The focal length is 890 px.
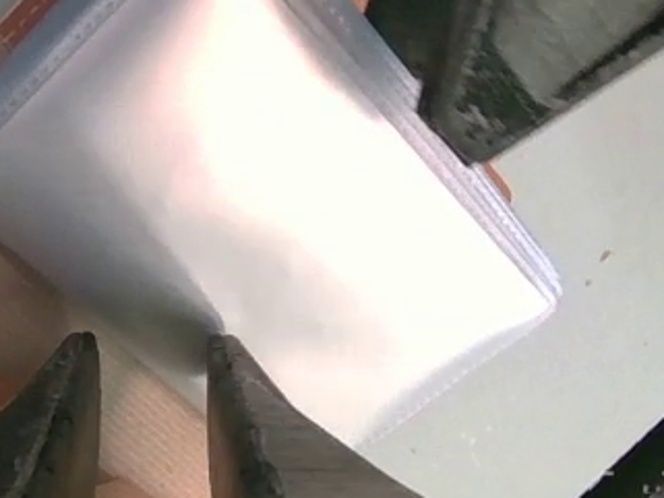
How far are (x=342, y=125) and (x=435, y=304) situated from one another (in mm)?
38

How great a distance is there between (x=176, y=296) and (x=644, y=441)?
0.544 ft

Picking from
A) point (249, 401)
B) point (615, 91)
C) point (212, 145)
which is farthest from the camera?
point (615, 91)

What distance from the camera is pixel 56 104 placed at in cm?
12.5

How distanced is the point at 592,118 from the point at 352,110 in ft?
0.352

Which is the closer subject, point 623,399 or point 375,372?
point 375,372

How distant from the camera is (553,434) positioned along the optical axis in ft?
0.776

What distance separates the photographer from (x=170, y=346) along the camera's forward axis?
0.504 feet

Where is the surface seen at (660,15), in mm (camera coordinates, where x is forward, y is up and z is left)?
(118, 29, -39)

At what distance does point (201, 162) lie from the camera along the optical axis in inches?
5.36

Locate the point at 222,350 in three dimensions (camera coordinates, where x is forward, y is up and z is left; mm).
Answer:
(136, -15, 17)

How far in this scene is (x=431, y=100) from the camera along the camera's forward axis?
12.1 centimetres

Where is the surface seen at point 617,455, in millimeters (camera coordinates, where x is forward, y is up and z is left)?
(255, -55, -74)

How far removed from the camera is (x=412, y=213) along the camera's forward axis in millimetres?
153

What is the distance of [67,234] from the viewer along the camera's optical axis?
0.136 metres

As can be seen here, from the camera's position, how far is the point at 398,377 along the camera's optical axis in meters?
0.165

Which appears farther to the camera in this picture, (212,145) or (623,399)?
(623,399)

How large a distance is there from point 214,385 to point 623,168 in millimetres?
152

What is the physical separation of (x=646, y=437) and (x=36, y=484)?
215 mm

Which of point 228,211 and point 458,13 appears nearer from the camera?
point 458,13

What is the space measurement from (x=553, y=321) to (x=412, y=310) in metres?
0.082

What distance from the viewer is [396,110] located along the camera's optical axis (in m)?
0.146

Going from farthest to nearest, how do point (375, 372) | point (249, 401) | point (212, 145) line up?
1. point (375, 372)
2. point (212, 145)
3. point (249, 401)
